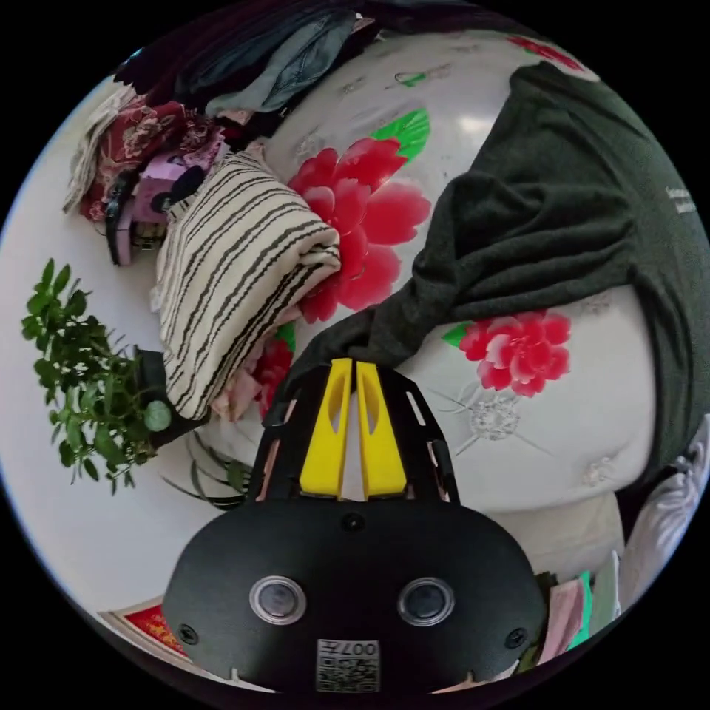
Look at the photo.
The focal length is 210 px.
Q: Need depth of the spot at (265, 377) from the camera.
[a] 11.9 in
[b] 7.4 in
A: [a]
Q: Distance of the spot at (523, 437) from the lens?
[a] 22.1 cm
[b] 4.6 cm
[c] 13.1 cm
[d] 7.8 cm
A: [c]
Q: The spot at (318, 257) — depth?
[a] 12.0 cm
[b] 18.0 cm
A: [b]
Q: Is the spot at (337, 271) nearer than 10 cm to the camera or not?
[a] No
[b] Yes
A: [a]
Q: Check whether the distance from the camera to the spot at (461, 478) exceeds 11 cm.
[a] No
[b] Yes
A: [b]
